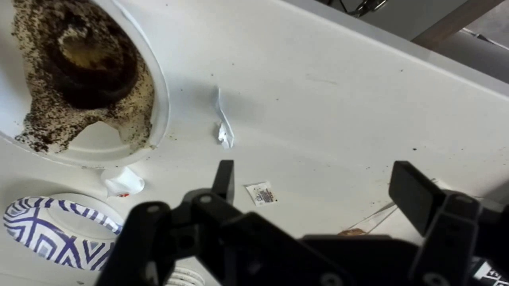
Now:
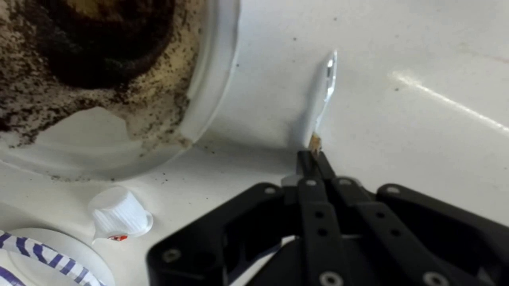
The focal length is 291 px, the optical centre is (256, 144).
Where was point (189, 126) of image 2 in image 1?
[153, 139]
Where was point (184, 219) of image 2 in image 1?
[165, 180]
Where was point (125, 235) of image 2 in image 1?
[127, 193]
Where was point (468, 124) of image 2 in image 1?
[322, 116]
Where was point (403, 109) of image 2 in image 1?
[284, 109]
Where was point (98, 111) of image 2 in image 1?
[100, 123]
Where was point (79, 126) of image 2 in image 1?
[91, 135]
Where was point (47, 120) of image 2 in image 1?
[72, 134]
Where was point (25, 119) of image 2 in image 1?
[59, 135]
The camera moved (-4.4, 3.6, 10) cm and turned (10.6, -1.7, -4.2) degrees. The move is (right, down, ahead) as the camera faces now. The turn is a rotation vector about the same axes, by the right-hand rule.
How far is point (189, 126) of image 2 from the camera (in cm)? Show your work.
Same point in image 1: (153, 139)
Lens distortion: small
With the camera's turn undone = (153, 139) rotated by (-10.6, 1.7, 4.2) degrees = (160, 186)
Shift in y = 186 - 126 = 60 px
Pixels from centre = 186 - 144 = 42 px
Depth = (focal length × move down - pixels from centre × move ahead) / shift = (291 × 3.6 - 42 × 10) / 60 = (1047.6 - 420) / 60 = 627.6 / 60 = 10.5 cm
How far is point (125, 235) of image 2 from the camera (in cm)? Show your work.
Same point in image 1: (127, 193)
Lens distortion: small
With the camera's turn undone = (127, 193) rotated by (-10.6, 1.7, 4.2) degrees = (126, 240)
Shift in y = 240 - 235 = 5 px, too small to triangulate
Depth ≈ 19.8 cm
